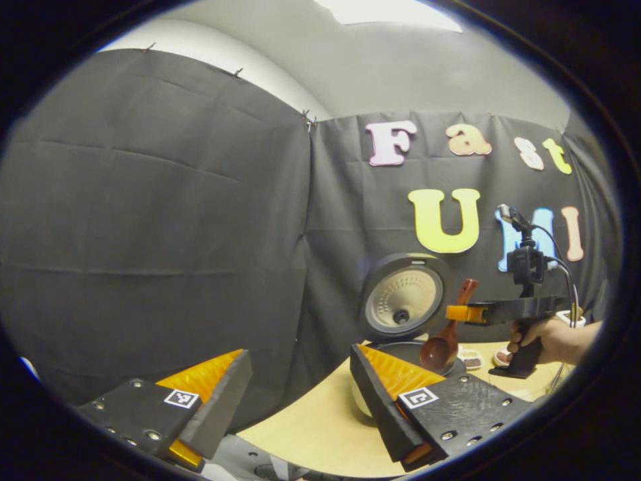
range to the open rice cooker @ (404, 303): 54.1 cm
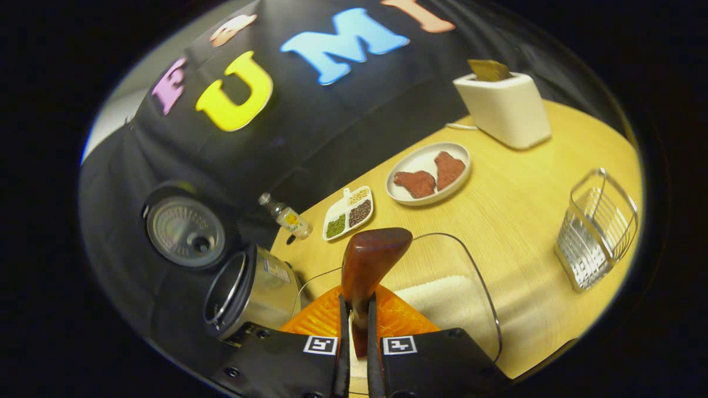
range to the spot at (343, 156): 66.4 cm
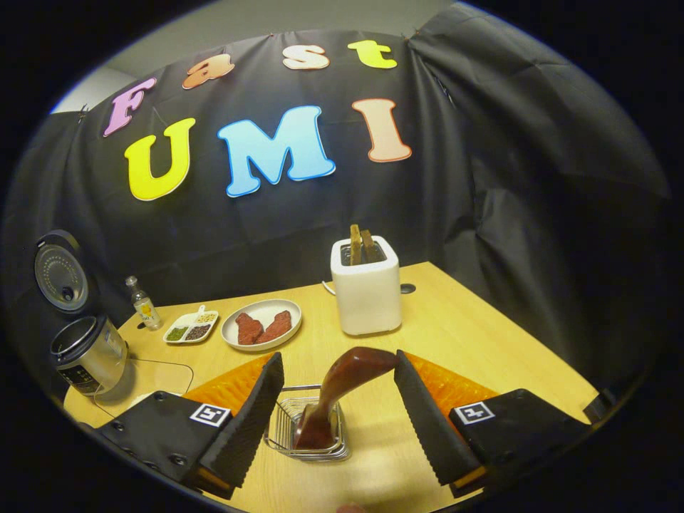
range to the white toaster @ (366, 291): 36.4 cm
